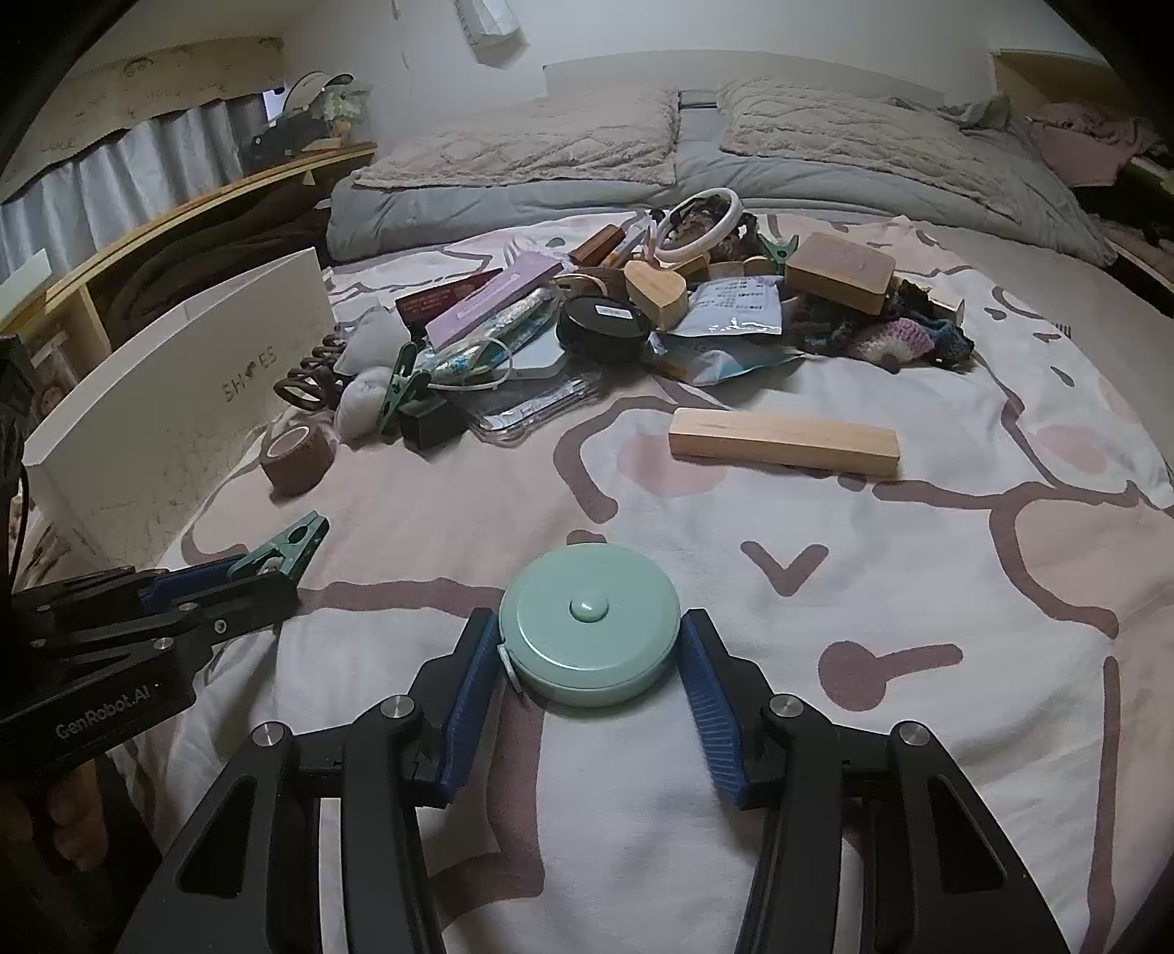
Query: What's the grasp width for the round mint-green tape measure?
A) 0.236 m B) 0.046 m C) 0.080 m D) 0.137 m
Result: B)
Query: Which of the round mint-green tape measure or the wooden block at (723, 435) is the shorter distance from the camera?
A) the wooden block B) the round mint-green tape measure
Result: B)
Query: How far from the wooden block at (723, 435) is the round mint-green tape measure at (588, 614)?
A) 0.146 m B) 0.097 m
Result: B)
